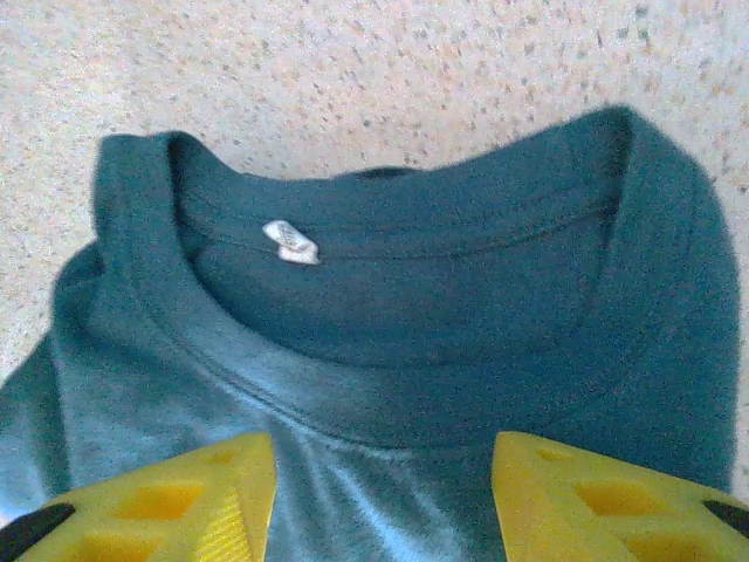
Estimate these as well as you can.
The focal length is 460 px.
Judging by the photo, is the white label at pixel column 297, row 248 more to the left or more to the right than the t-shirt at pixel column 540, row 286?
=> left
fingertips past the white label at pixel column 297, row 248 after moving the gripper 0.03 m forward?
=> nope
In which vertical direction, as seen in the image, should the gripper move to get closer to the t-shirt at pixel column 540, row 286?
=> up
